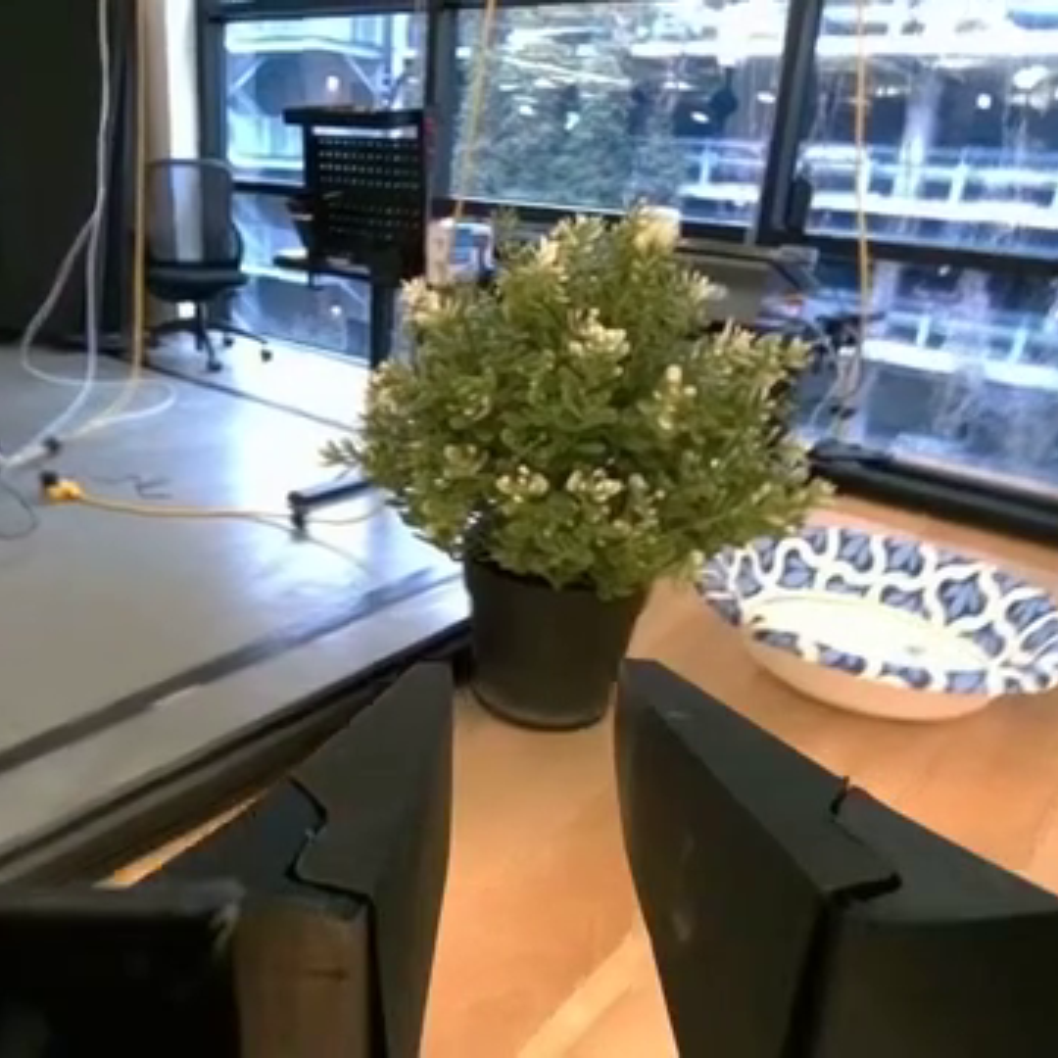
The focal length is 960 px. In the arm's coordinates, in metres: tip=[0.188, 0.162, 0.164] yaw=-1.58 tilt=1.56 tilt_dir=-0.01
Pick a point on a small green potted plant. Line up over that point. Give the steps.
Small green potted plant: at (577, 451)
Spot straight below the gripper: below the picture
Gap right in the picture: about 0.032 m
Gap up in the picture: about 0.212 m
Picture right, in the arm's axes = (cos(yaw), sin(yaw)) = (cos(-1.58), sin(-1.58)) = (-0.009, -1.000)
Picture up, in the arm's axes = (-sin(yaw), cos(yaw)) = (1.000, -0.009)
Move = gap right * picture right + gap up * picture up = 0.032 * (-0.009, -1.000) + 0.212 * (1.000, -0.009) = (0.212, -0.034) m
New position = tip + move = (0.188, 0.162) + (0.212, -0.034) = (0.400, 0.128) m
Distance to move = sqrt(0.212^2 + (-0.034)^2) = 0.215 m
Lined up to begin with (within 0.02 m)? 0.215 >= 0.02, so no
